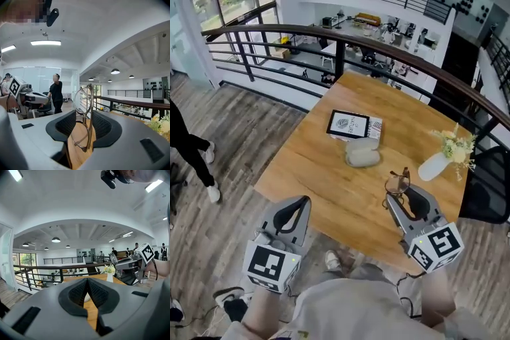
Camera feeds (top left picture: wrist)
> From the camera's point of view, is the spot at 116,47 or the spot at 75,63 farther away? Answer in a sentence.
Of the pair the spot at 75,63 and the spot at 116,47, the one farther out is the spot at 75,63.
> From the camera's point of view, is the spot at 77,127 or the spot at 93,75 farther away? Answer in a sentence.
Of the pair the spot at 93,75 and the spot at 77,127, the one farther out is the spot at 93,75.
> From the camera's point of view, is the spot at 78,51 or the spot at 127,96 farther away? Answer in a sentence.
Of the pair the spot at 127,96 and the spot at 78,51, the one farther out is the spot at 127,96.
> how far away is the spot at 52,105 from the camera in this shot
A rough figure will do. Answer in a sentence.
By my estimate, the spot at 52,105 is 2.4 m from the camera.
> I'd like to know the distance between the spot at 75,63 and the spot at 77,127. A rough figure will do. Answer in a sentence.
The spot at 75,63 and the spot at 77,127 sit about 3.2 m from each other.
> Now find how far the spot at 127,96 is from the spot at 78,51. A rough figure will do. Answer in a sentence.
Taking depth into account, the spot at 78,51 and the spot at 127,96 are 8.0 m apart.
